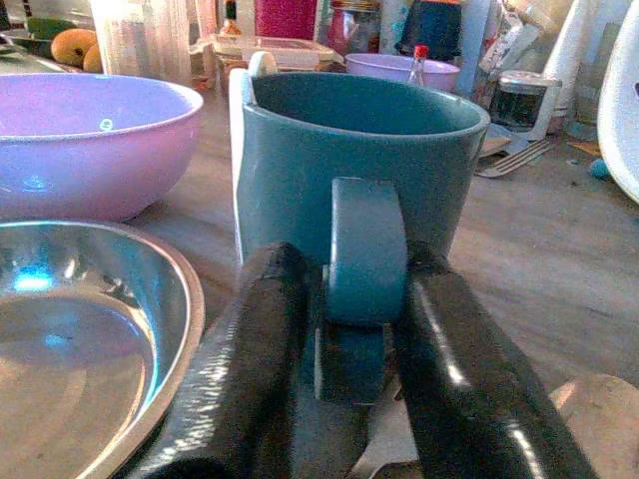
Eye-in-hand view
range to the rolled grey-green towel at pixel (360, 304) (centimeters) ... no rolled grey-green towel in this image
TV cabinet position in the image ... not found
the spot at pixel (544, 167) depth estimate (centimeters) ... 35.3
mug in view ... YES
